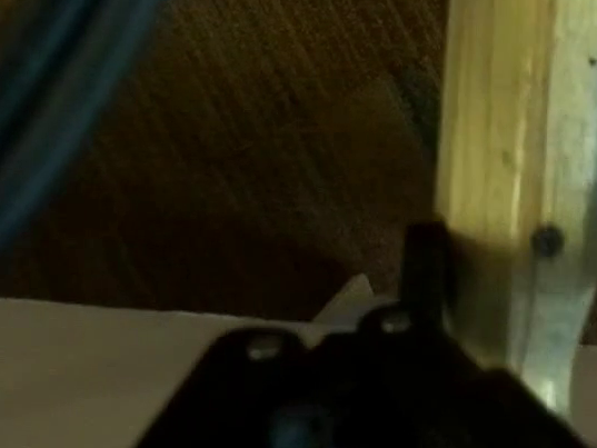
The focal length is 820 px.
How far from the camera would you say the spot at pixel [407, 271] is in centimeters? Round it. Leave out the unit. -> 14
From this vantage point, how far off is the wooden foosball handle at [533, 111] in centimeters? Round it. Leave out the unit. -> 15
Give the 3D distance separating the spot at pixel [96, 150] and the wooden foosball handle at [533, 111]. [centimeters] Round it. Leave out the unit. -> 100
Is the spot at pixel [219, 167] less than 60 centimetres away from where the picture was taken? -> Nope
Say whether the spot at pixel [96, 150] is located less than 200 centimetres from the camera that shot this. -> Yep
